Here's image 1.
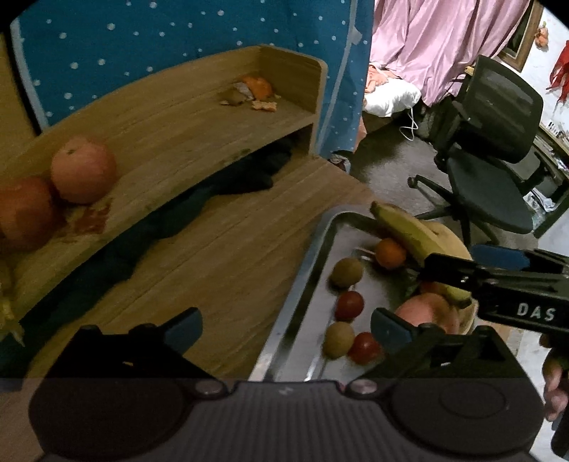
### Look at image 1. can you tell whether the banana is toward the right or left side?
right

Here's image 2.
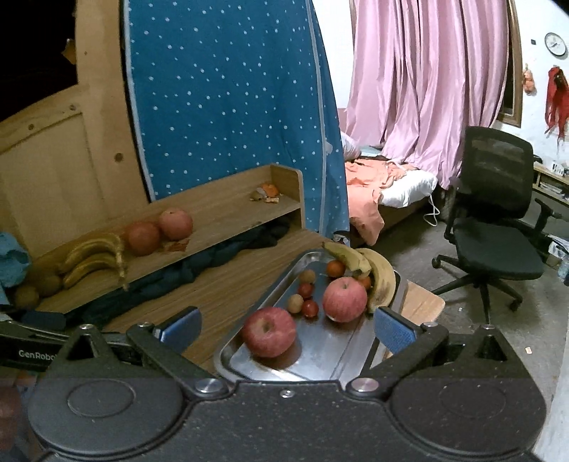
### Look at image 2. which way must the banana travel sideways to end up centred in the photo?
left

